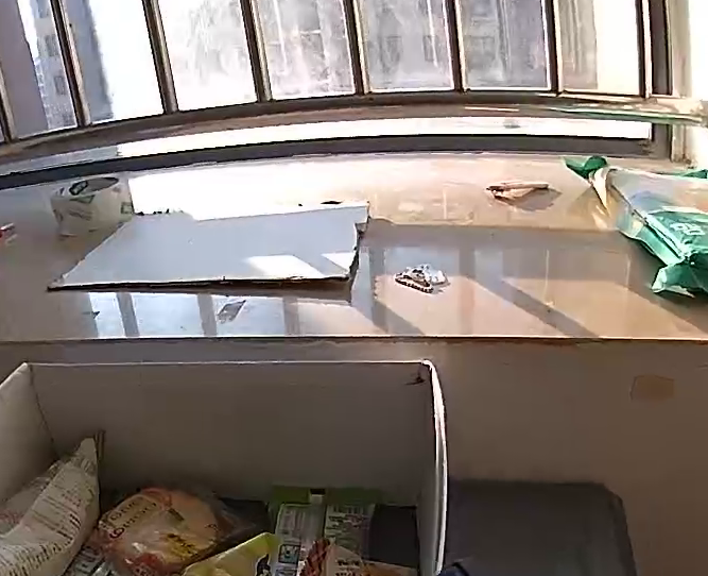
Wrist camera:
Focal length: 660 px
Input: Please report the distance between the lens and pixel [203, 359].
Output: ~44.8cm
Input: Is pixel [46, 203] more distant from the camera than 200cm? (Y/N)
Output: N
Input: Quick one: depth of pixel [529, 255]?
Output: ~57.3cm
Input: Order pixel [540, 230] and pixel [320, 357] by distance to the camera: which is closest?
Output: pixel [320, 357]
